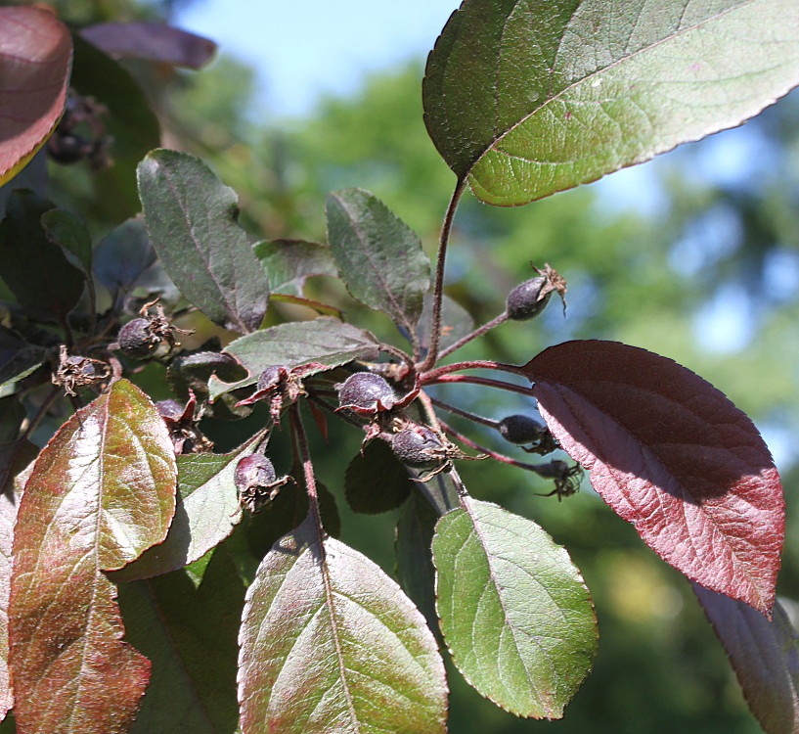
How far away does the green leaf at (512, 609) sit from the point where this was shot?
19.2 centimeters.
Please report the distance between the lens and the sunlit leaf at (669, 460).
18.9 centimeters.
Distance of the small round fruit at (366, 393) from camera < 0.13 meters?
No.
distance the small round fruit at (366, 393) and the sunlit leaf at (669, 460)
5.6 centimeters.
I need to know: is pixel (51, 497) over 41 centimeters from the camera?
No.
